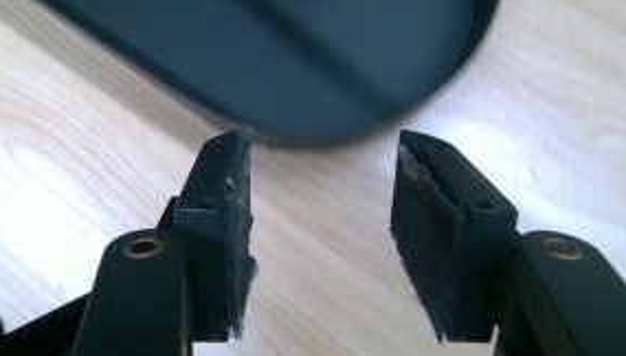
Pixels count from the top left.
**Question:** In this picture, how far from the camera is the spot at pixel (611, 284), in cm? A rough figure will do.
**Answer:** 7 cm.

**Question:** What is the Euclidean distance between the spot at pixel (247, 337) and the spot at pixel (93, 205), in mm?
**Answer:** 83 mm.

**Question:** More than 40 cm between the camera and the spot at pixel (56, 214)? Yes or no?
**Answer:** No.

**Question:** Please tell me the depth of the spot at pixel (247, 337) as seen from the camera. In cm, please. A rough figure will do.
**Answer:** 19 cm.

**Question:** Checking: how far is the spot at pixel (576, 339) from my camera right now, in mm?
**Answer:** 57 mm.

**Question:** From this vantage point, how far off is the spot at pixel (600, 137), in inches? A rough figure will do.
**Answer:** 8 in.

